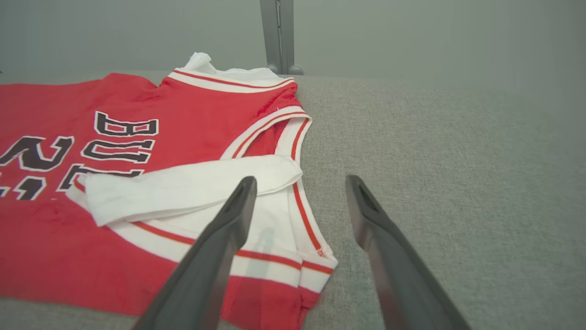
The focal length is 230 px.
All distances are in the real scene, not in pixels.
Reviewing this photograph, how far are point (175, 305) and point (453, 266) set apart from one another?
0.500 ft

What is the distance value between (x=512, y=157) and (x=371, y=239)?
0.21m

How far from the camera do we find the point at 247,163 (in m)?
0.17

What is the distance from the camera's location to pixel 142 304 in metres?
0.12

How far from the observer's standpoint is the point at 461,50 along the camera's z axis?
19.49 inches

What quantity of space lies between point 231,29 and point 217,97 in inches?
15.24

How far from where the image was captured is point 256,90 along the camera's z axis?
24.8cm

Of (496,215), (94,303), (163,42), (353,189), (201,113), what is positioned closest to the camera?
(353,189)

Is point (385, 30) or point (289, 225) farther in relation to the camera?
point (385, 30)

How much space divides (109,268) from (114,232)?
0.02m

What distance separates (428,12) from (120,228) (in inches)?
23.95

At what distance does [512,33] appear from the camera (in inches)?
17.88

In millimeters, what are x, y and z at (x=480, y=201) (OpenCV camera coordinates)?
(139, 29, 165)

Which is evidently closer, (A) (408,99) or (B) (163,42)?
(A) (408,99)

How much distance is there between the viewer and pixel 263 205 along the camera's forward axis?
150mm

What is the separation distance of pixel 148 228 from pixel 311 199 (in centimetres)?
10.7

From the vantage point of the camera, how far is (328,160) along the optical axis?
0.19 meters

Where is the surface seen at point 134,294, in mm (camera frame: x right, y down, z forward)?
(-86, 72, 119)

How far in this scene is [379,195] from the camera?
16.6cm

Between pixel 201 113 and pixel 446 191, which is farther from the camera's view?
pixel 201 113

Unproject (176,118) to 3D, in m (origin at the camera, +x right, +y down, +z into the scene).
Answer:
(-0.113, -0.042, 0.218)

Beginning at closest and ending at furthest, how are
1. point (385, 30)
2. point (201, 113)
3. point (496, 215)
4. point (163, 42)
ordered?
point (496, 215) < point (201, 113) < point (385, 30) < point (163, 42)

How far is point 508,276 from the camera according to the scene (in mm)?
131
